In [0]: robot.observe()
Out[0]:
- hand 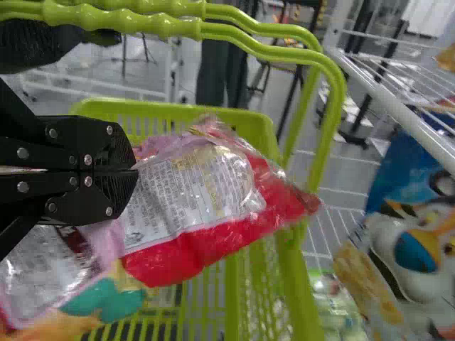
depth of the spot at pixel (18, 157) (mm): 96
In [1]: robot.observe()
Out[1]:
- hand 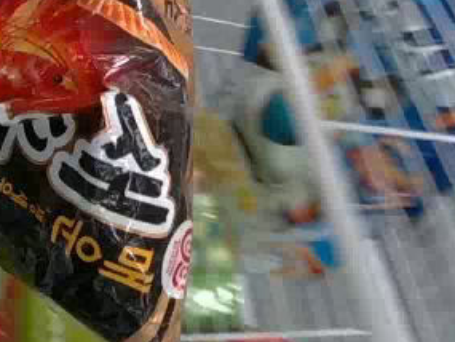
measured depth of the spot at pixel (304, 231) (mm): 492
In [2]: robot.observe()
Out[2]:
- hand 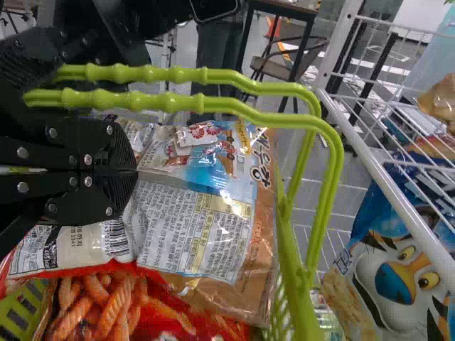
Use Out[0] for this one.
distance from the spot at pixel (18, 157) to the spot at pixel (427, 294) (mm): 361
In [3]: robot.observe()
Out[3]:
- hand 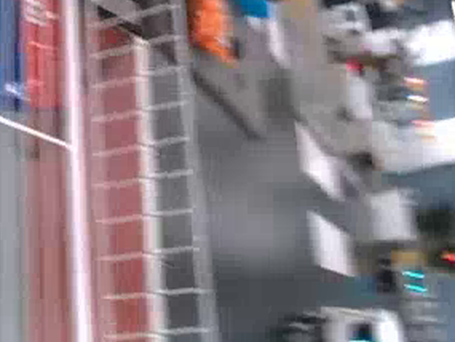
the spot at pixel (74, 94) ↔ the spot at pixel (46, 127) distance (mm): 33
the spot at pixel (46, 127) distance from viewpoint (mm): 495
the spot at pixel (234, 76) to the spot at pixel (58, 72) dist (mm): 1119
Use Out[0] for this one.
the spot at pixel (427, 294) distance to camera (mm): 286
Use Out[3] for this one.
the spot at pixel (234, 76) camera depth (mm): 1599
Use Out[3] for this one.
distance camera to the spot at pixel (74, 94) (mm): 497
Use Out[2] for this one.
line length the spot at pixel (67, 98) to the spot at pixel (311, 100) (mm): 158
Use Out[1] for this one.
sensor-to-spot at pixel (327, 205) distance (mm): 264
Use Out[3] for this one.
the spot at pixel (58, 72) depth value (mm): 503
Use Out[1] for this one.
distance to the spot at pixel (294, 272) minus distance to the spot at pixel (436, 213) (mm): 114
